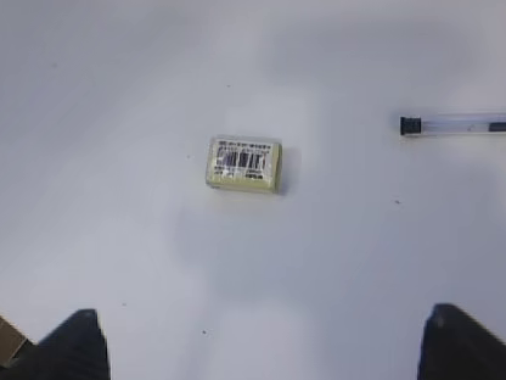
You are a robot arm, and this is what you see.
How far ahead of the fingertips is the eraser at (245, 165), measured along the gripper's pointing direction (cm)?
Approx. 14.7 cm

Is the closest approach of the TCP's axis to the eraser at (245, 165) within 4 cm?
Yes

